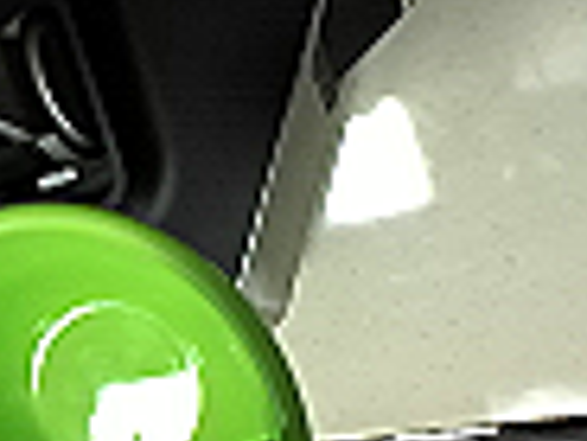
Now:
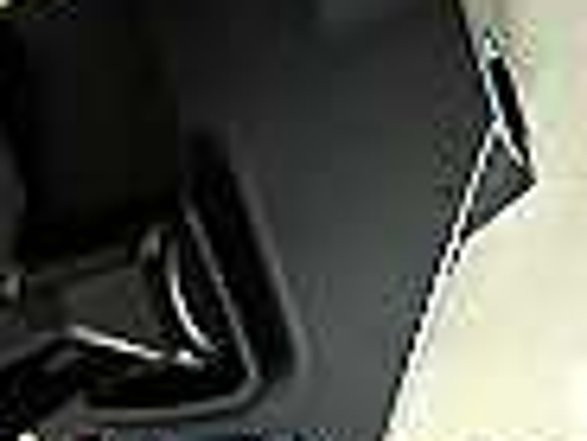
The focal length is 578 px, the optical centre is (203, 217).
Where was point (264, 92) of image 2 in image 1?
out of view
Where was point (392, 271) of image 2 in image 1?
[255, 60]
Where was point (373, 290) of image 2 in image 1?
[237, 82]
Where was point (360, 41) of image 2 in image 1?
out of view
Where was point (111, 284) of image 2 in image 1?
out of view
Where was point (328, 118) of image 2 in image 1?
out of view
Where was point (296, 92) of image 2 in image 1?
out of view
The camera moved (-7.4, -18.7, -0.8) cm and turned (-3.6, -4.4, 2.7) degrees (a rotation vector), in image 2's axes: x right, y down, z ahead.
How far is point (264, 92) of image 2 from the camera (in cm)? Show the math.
Same point in image 1: out of view, so can't triangulate
Depth ≈ 44.2 cm
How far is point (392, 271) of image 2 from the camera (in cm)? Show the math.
Same point in image 1: (255, 60)
Lens distortion: small
Corrected for the turn = (255, 60) rotated by (3.6, 4.4, -2.7) degrees = (293, 15)
Shift in y = 15 - 271 = -256 px
Pixels from centre = 15 - 217 = -202 px
Depth = (focal length * move down - pixels from centre * move ahead) / shift = (578 * (-18.7) - (-202) * (-0.8)) / (-256) = (-10808.6 - 161.6) / (-256) = -10970.2 / (-256) = 42.9 cm
